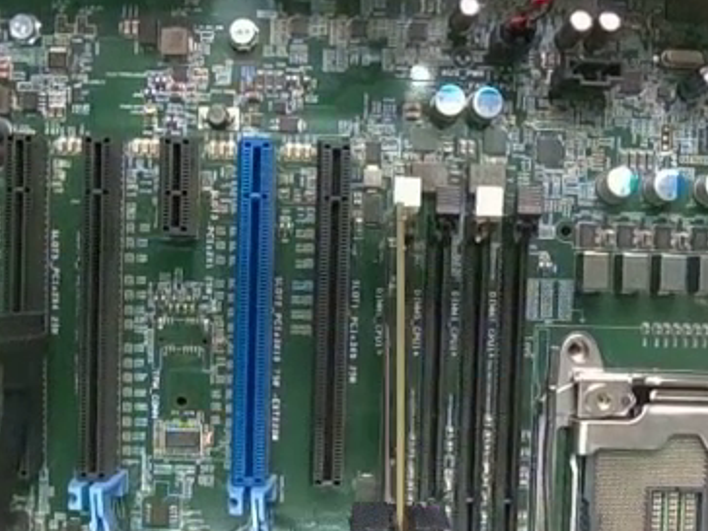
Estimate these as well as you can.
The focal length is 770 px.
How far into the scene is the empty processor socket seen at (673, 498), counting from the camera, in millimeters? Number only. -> 207
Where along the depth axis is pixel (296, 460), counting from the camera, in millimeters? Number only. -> 207
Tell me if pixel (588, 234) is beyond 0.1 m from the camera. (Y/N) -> Y.
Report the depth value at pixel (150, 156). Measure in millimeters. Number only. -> 207
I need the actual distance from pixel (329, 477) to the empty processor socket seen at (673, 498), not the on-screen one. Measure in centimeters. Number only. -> 9.4
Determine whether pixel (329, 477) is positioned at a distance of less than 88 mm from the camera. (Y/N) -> N.
